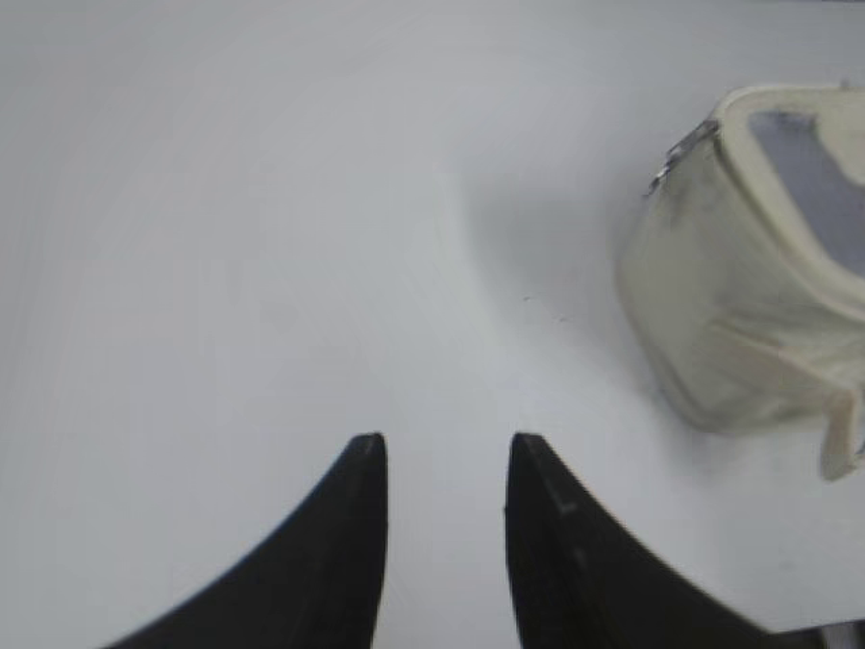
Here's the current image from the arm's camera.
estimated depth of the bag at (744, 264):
32.2 cm
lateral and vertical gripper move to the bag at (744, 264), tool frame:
right: 14.6 cm, then down: 2.6 cm
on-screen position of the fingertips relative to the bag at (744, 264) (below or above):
below
